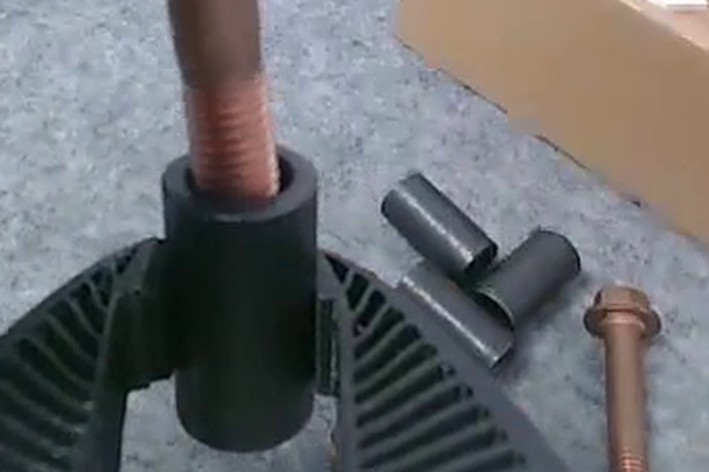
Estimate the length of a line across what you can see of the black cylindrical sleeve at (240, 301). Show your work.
Physical size: about 2.0 cm
Edges: (167, 301), (317, 301)
Size in pixels = 317 - 167 = 150 px
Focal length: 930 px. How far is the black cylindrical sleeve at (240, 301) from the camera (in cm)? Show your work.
Distance from the camera = focal length * physical size / size in pixels = 930 * 2.0 / 150 = 12.4 cm
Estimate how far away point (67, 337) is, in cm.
10.5
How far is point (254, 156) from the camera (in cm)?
11.7
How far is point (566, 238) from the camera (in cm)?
28.0
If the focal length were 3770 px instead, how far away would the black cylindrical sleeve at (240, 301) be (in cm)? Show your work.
Distance from the camera = focal length * physical size / size in pixels = 3770 * 2.0 / 150 = 50.3 cm
